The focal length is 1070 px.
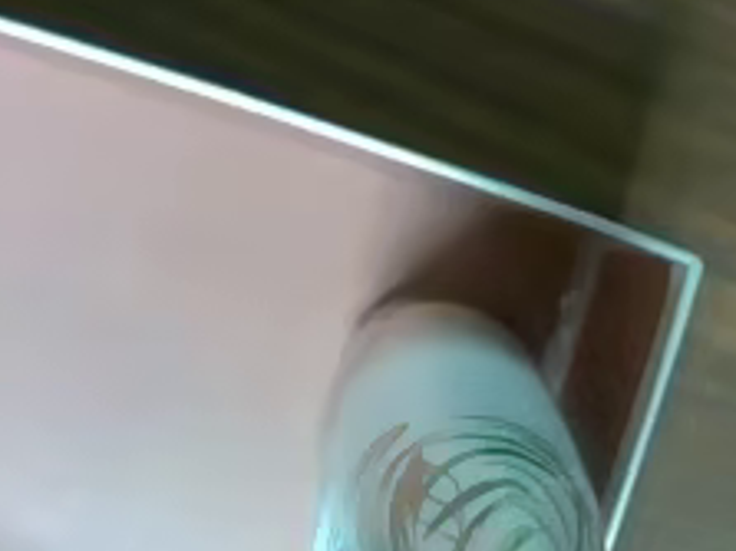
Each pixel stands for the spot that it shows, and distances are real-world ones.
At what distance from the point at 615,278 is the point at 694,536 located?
0.072m

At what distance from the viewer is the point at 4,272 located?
0.896ft

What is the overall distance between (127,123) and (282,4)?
47 millimetres

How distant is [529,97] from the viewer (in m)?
0.263

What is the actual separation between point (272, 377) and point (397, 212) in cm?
5.1

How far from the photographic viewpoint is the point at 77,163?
270mm

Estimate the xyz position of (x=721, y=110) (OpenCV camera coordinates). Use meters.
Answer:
(0.087, -0.041, 0.260)

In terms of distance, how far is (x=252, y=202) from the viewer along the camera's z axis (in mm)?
268

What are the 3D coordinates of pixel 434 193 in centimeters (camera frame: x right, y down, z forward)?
(1.7, -2.0, 26.5)

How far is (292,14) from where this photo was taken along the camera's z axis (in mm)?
266

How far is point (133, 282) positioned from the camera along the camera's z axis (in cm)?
27.1

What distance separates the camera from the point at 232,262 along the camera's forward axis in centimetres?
26.9

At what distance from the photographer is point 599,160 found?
0.262 metres

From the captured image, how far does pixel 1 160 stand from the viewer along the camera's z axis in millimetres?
272

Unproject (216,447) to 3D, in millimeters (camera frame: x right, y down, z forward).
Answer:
(-37, 43, 272)

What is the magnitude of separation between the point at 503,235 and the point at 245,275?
6.4 cm

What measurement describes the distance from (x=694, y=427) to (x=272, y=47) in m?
0.140
